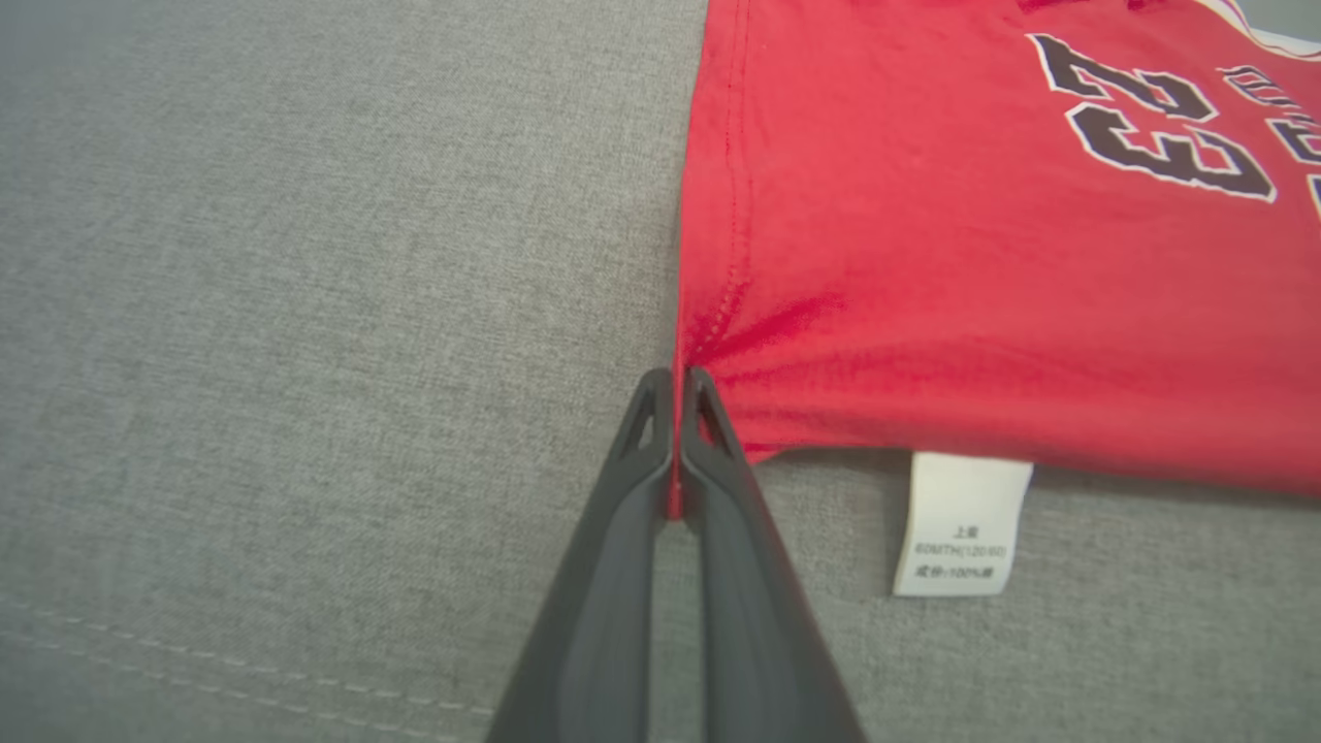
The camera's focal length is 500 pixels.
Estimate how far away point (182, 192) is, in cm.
13.5
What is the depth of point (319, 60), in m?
0.170
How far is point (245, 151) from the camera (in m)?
0.144
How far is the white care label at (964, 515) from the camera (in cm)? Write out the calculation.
Physical size ≈ 3.1 cm
Edges: (952, 597), (973, 457)
Size in pixels = √((973 − 952)² + (597 − 457)²) = 142 px
Depth = focal length × physical size ÷ size in pixels = 500 × 3.1 ÷ 142 = 10.9 cm
